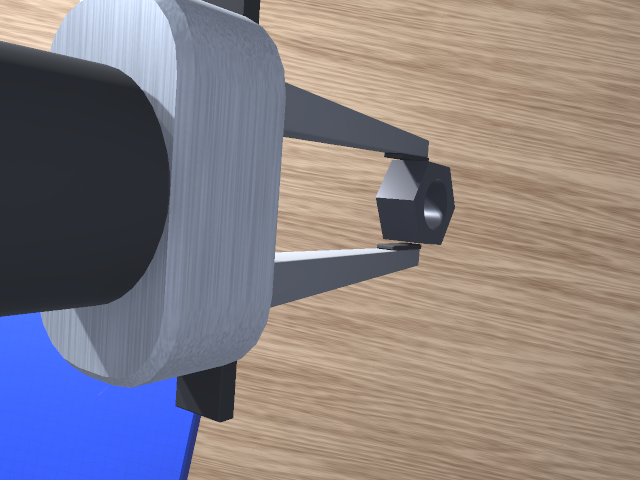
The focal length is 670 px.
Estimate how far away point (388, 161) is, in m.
1.195
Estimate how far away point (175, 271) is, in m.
0.138
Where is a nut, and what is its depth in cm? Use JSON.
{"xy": [409, 200], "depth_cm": 25.3}
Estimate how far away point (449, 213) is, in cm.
27.8
